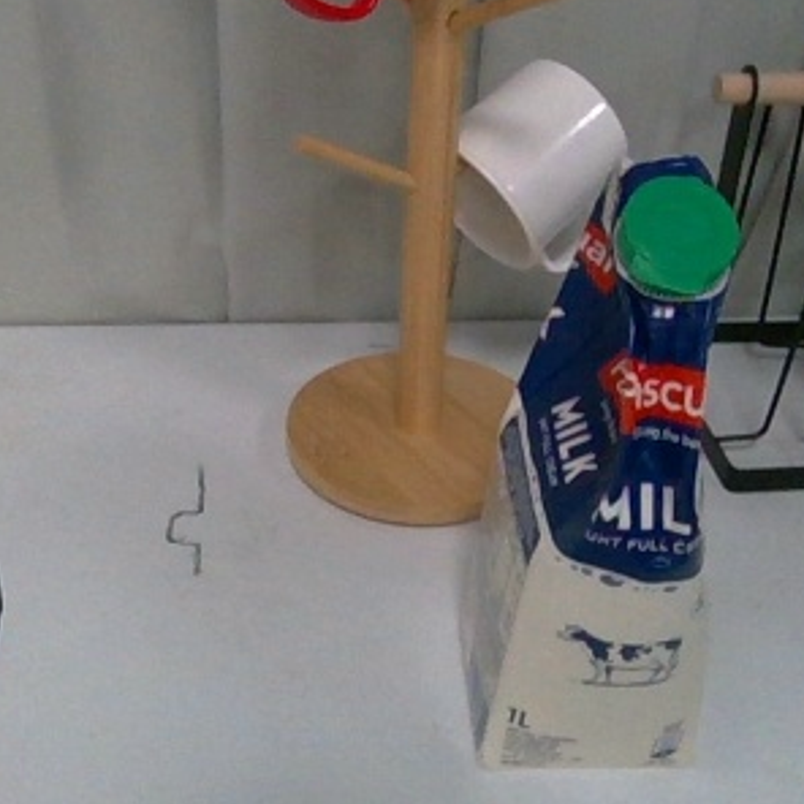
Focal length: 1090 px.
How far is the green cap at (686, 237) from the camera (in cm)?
26.3
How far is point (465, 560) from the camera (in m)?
0.46
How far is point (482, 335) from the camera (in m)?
0.61
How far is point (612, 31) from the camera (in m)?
0.51
